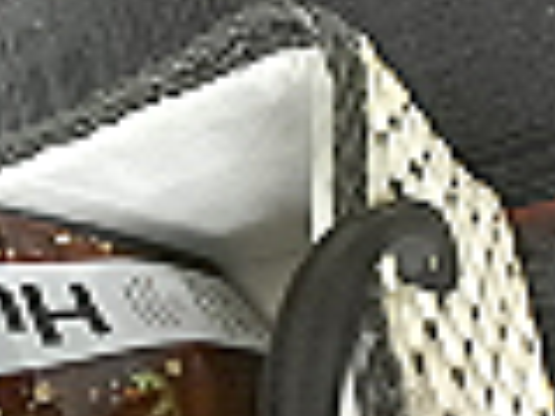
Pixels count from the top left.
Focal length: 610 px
1. Say whether the surface at 350,3 sits closer to the lens than the surface at 544,52 does. Reply YES or NO.
NO
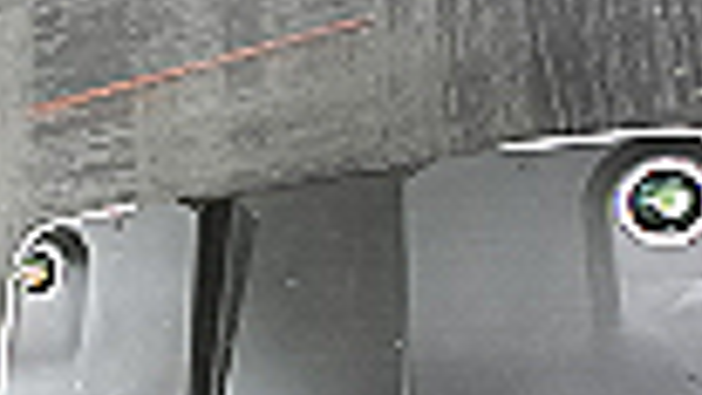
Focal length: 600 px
2. Say whether the surface at 480,384 sits closer to the lens than the surface at 691,119 does. Reply YES or NO.
YES
